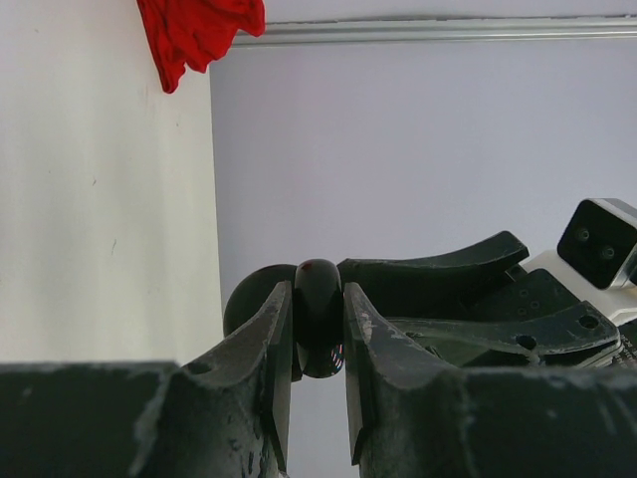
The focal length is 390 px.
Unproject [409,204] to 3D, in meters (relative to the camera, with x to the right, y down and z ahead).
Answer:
(0.166, -0.065, 0.762)

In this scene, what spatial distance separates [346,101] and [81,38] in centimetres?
51.8

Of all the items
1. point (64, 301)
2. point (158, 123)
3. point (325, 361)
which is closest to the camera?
point (325, 361)

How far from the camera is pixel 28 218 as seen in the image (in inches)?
9.19

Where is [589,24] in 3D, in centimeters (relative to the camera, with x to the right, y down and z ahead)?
(50.1, -40.4, 72.6)

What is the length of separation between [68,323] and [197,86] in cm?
44.8

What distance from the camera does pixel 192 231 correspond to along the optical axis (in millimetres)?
559

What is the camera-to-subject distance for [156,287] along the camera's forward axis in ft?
1.391

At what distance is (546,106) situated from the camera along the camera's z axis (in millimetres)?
752

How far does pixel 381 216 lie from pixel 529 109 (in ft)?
1.170

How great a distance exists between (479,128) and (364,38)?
28.0 centimetres

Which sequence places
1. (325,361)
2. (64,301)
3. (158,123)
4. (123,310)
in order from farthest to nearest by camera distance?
(158,123), (123,310), (64,301), (325,361)

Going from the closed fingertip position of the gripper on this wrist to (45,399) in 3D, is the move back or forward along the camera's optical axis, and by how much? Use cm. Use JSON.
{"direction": "back", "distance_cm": 11.7}

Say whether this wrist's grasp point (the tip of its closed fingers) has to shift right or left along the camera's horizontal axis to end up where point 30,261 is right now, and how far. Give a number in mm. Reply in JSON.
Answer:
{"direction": "left", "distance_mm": 177}

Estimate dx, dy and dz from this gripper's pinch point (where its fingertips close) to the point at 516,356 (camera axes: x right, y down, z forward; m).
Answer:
(0.090, 0.035, 0.028)

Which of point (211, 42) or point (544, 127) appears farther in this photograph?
point (544, 127)

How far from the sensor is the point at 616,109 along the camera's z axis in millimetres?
755

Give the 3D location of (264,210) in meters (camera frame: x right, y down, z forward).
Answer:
(-0.118, -0.053, 0.758)

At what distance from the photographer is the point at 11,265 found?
0.220 m

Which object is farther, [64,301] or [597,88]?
[597,88]

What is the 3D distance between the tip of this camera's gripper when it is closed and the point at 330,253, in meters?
0.617

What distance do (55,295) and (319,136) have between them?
1.881ft

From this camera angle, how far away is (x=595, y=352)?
0.181m

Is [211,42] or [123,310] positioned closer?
[123,310]

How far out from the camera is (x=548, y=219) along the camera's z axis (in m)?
0.768

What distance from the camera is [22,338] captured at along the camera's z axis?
0.739ft

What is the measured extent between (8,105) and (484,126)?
739 mm
